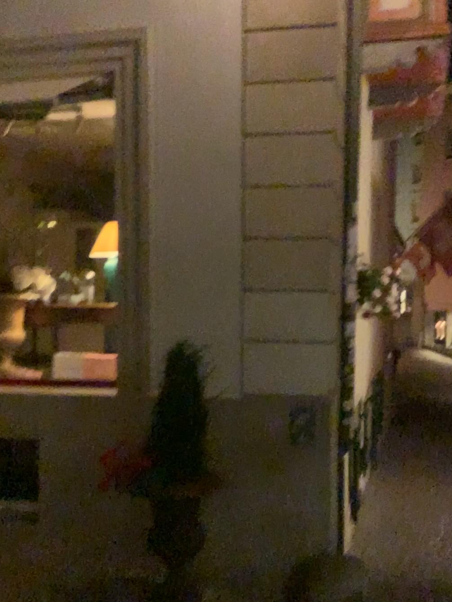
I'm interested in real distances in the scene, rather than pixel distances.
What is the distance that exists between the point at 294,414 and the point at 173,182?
5.31 feet

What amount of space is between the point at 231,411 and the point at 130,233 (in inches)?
50.6

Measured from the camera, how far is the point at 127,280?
460 cm

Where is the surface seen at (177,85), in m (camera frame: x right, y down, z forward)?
(-0.30, -1.34, 4.52)

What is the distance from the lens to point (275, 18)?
438 centimetres

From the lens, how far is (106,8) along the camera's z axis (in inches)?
182

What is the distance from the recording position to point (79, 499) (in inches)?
183

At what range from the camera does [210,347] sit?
176 inches

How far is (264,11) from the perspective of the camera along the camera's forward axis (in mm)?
4393

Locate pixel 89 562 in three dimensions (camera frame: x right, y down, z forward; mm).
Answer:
(-836, 1611, 4432)

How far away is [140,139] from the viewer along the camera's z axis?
4.58 meters

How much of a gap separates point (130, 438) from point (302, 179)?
1954 mm

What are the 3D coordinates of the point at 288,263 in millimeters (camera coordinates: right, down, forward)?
(378, -225, 4371)

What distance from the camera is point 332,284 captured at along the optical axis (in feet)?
14.6

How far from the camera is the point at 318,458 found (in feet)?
14.1

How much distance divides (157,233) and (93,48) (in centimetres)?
126

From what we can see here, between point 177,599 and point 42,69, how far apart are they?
11.1 ft
